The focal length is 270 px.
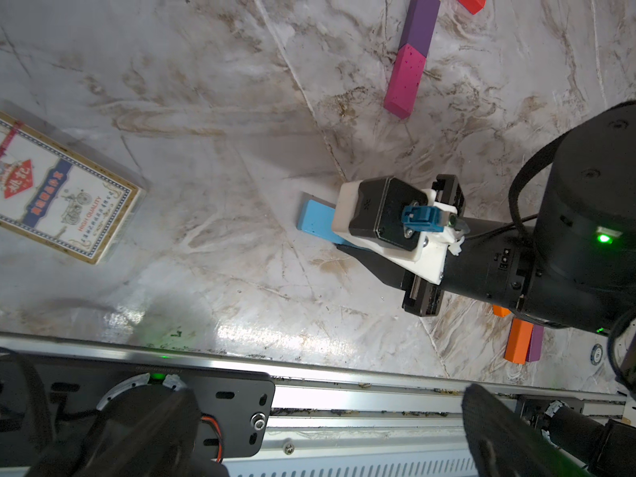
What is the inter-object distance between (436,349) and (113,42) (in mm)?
422

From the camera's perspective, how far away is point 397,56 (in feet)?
0.944

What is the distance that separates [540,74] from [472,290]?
387 mm

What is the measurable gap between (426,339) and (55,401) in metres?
0.347

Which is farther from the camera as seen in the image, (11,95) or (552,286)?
(11,95)

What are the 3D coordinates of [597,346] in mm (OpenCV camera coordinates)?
(548, 197, 492)

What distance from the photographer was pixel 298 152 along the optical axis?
25.6 cm

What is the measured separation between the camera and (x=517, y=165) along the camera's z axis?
1.226ft

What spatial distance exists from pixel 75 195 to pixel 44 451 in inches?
6.15

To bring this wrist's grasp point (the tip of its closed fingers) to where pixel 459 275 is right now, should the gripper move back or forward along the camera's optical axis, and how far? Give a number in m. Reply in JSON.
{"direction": "forward", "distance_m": 0.092}

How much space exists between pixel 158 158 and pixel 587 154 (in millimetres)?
261

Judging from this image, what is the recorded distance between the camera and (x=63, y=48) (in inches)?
7.63

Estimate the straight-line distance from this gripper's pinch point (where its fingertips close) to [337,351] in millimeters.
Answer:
200

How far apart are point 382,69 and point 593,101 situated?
42.4 centimetres

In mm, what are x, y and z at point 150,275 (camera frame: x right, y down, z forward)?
(-133, 28, 218)

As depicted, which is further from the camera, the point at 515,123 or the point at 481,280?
the point at 515,123

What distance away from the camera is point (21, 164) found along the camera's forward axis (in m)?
0.174

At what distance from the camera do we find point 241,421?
228 millimetres

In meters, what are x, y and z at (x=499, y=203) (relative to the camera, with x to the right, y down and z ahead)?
(0.254, -0.045, 0.364)

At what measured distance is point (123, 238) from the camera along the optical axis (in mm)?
210

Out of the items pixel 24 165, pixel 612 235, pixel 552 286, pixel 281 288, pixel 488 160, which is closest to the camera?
pixel 612 235

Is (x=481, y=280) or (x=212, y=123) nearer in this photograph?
(x=481, y=280)

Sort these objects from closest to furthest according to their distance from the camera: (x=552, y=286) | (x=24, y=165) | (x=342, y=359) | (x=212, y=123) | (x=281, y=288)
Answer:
(x=552, y=286) < (x=24, y=165) < (x=212, y=123) < (x=281, y=288) < (x=342, y=359)

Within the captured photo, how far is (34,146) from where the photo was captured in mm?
176

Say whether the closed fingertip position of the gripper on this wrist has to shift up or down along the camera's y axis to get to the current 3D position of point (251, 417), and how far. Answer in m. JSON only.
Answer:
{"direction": "down", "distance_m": 0.093}

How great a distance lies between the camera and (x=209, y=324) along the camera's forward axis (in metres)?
0.235

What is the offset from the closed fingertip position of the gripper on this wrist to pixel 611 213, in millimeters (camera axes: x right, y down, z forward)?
(105, -62, 2)
